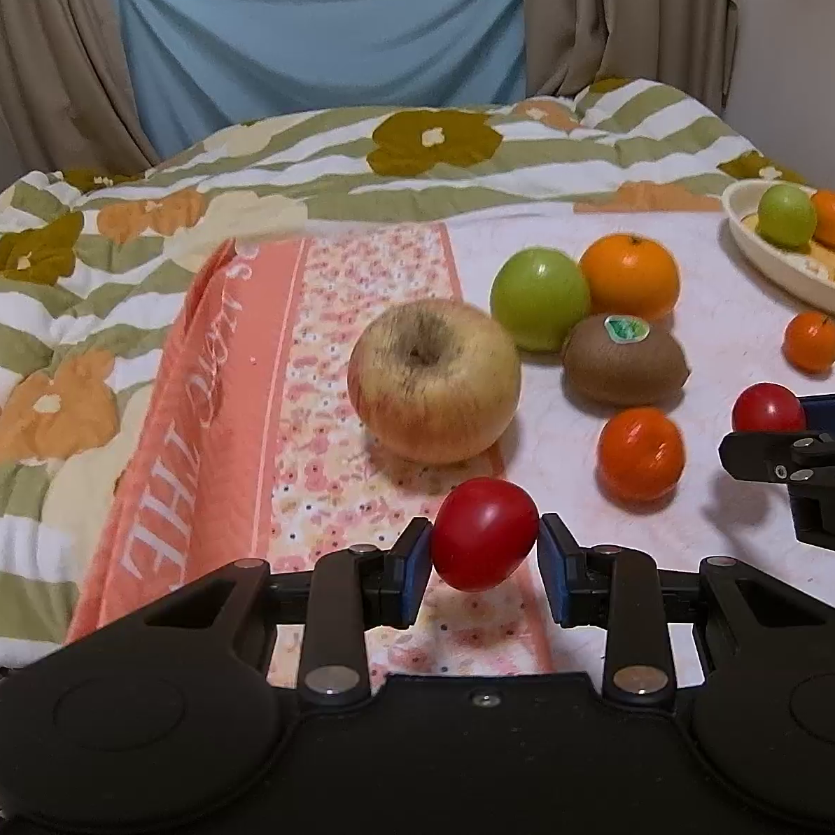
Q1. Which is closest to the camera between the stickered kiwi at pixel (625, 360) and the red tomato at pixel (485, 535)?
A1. the red tomato

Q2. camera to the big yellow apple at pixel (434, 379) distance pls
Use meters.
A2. 0.196 m

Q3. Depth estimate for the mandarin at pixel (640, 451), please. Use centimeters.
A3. 20.4 cm

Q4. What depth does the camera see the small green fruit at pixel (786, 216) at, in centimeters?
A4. 34.7 cm

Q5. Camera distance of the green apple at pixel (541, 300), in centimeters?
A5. 26.0 cm

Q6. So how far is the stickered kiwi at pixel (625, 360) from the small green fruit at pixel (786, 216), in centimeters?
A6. 24.6 cm

